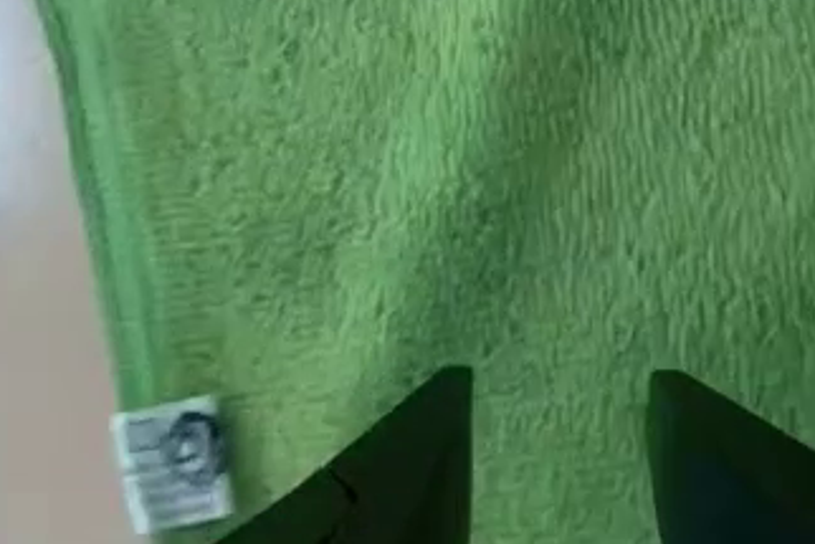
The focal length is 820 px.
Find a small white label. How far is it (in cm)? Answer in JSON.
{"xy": [165, 436], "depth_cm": 15.0}
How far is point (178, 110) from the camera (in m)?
0.149
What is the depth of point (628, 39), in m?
0.125
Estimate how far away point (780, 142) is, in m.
0.119
